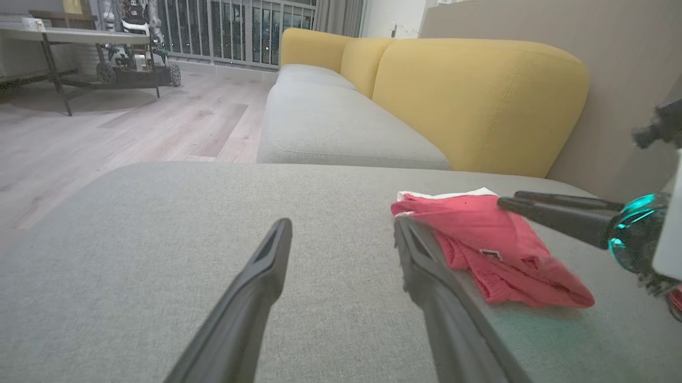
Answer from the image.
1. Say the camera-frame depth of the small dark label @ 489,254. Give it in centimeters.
27.1
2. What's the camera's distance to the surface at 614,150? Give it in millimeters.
659
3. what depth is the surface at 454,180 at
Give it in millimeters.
513
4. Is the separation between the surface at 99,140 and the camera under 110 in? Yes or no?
yes
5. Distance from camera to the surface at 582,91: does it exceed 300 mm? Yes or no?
yes
